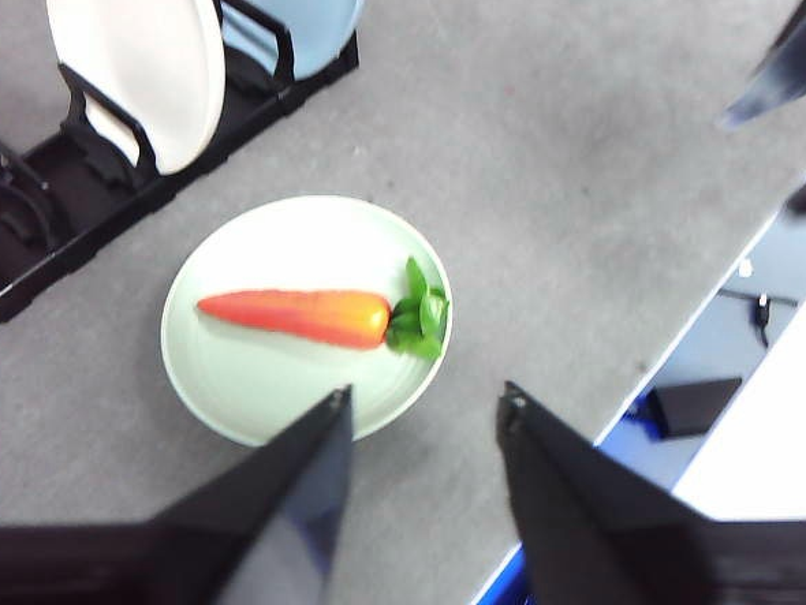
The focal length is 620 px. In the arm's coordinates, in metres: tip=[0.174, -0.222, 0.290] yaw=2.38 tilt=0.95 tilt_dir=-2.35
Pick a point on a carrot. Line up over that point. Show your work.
Carrot: at (351, 318)
Where the gripper would land: (423, 590)
Error right in the image ~ -0.049 m
Error up in the image ~ 0.161 m
Image right, in the arm's axes = (cos(yaw), sin(yaw)) = (cos(2.38), sin(2.38)) = (-0.724, 0.690)
Image up, in the arm's axes = (-sin(yaw), cos(yaw)) = (-0.690, -0.724)
Move = error right * image right + error up * image up = -0.049 * (-0.724, 0.690) + 0.161 * (-0.690, -0.724) = (-0.076, -0.150) m
Target = tip + move = (0.174, -0.222) + (-0.076, -0.150) = (0.098, -0.372) m
Length of the move = sqrt((-0.076)**2 + (-0.150)**2) = 0.168 m
Lined up before moving (within 0.02 m)? 0.168 >= 0.02, so no
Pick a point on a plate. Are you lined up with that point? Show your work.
Plate: at (247, 380)
Where the gripper would land: (423, 590)
Error right in the image ~ -0.119 m
Error up in the image ~ 0.127 m
Image right, in the arm's axes = (cos(yaw), sin(yaw)) = (cos(2.38), sin(2.38)) = (-0.724, 0.690)
Image up, in the arm's axes = (-sin(yaw), cos(yaw)) = (-0.690, -0.724)
Move = error right * image right + error up * image up = -0.119 * (-0.724, 0.690) + 0.127 * (-0.690, -0.724) = (-0.001, -0.174) m
Target = tip + move = (0.174, -0.222) + (-0.001, -0.174) = (0.173, -0.396) m
Length of the move = sqrt((-0.001)**2 + (-0.174)**2) = 0.174 m
Lined up (within 0.02 m)? 0.174 >= 0.02, so no
